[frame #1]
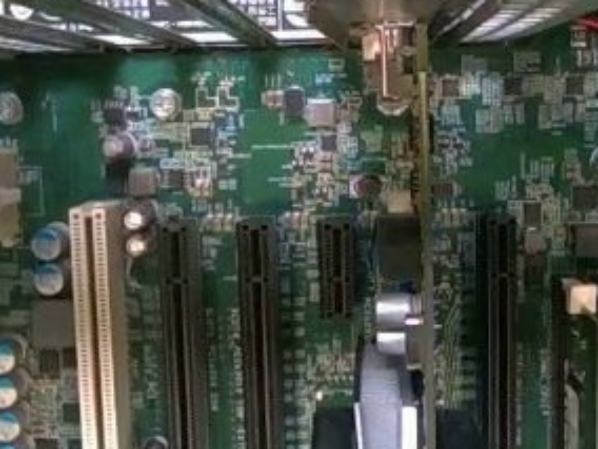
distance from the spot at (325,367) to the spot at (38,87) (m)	0.105
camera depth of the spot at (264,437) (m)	0.223
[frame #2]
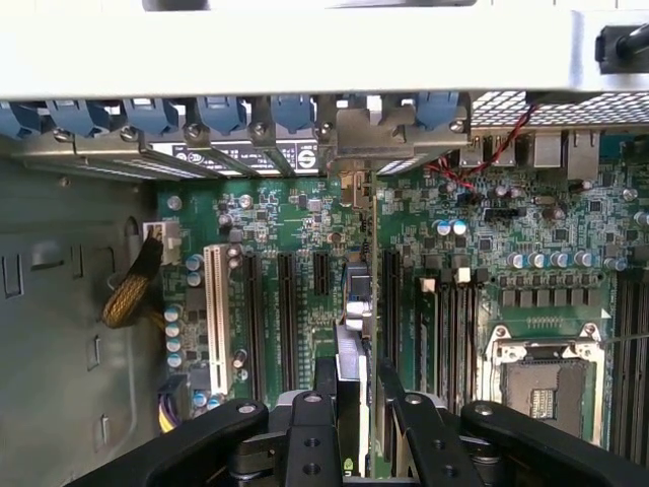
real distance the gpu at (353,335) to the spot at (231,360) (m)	0.115
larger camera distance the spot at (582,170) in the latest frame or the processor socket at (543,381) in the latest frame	processor socket at (543,381) in the latest frame
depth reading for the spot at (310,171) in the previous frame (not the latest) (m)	0.214
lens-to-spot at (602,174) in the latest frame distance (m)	0.234
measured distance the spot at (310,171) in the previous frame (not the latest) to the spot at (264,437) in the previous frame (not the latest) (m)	0.071
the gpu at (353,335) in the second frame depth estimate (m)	0.150
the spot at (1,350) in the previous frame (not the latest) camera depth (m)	0.220
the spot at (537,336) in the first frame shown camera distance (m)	0.216
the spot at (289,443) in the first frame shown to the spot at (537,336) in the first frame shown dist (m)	0.072
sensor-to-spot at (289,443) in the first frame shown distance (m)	0.225
